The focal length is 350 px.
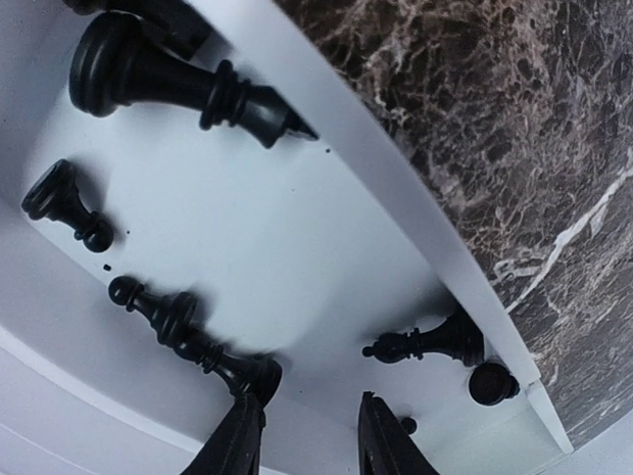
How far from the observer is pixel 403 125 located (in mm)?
76

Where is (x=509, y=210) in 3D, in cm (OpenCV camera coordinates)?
(5.6, -0.8, 9.1)

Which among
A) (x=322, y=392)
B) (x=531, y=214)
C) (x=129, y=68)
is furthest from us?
(x=322, y=392)

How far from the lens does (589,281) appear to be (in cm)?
11.4

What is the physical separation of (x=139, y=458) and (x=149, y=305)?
10.6 cm

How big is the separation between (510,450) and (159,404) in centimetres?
18.8

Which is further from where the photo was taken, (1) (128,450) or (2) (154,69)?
(1) (128,450)

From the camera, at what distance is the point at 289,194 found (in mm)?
78

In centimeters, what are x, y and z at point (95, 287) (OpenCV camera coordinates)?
(-6.1, 1.4, 8.2)

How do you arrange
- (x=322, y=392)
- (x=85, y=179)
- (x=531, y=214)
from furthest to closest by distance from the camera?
1. (x=322, y=392)
2. (x=531, y=214)
3. (x=85, y=179)

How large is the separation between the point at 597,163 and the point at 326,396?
0.126 metres

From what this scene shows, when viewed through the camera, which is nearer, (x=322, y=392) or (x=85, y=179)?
(x=85, y=179)

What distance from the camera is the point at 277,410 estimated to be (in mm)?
113

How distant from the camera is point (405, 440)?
0.227ft

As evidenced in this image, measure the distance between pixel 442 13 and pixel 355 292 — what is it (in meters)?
0.074

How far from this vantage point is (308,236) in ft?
0.278

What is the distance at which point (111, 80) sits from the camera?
0.149 feet

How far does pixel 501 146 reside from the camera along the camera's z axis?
0.263 ft

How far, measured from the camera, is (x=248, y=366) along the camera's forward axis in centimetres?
10.0

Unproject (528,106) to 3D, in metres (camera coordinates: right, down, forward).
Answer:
(0.054, -0.033, 0.074)

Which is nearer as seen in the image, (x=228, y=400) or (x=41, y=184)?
(x=41, y=184)

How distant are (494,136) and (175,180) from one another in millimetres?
78
